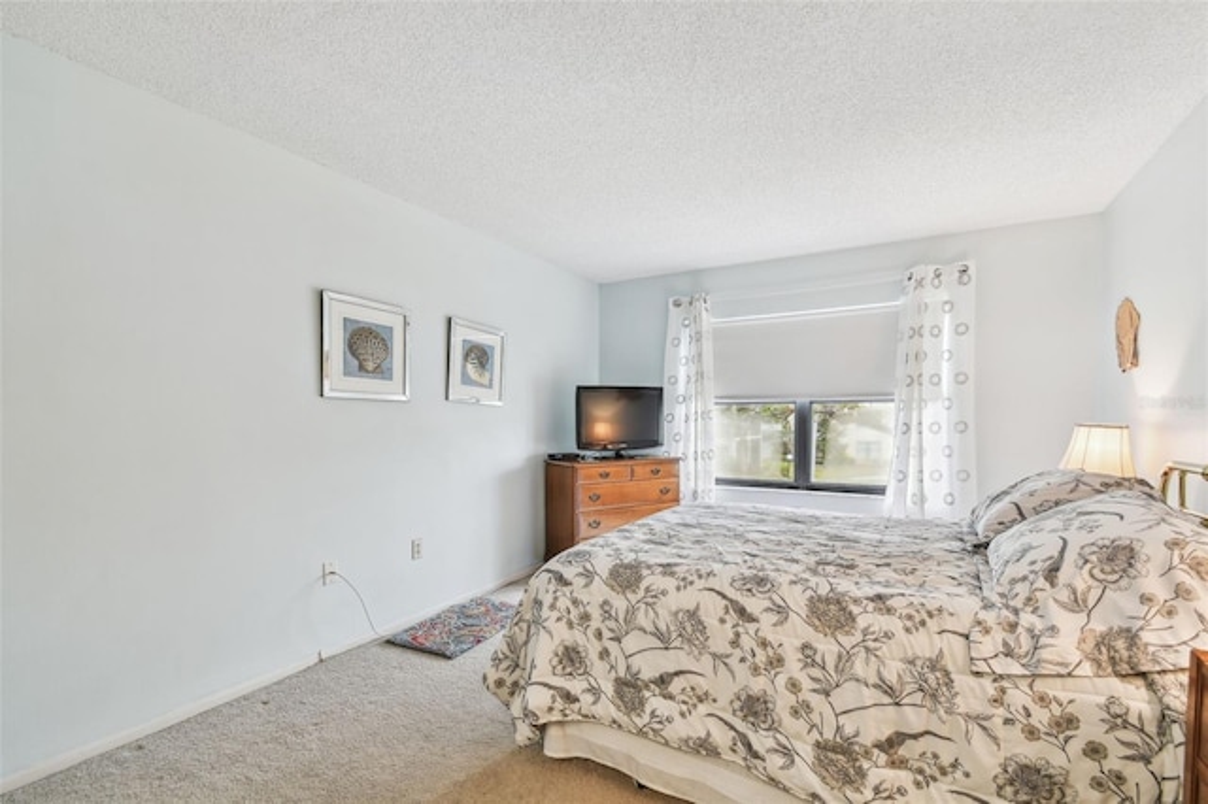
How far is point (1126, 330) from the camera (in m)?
2.750
